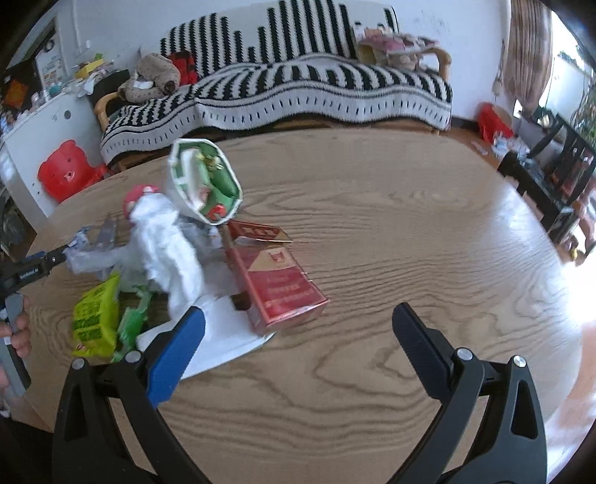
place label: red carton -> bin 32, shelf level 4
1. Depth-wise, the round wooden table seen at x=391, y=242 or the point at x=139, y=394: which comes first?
the point at x=139, y=394
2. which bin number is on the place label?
bin 32
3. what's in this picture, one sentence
A gripper's view of a wooden table with a red box, a paper cup, crumpled white material and wrappers piled on its left side, with a sofa behind.
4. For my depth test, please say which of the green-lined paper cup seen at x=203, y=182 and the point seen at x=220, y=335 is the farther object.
the green-lined paper cup
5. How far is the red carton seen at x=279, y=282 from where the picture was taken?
roughly 16.1 centimetres
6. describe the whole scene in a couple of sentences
Two dark gripper fingers reach over a wooden table with a pile of packaging on the left, including a red box, a paper cup and a yellow-green packet. Behind it is a sofa draped in a black and white patterned cover, with a dark chair off to the right. A hand holding a dark device shows at the left edge.
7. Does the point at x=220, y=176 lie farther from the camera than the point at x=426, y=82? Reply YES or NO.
NO
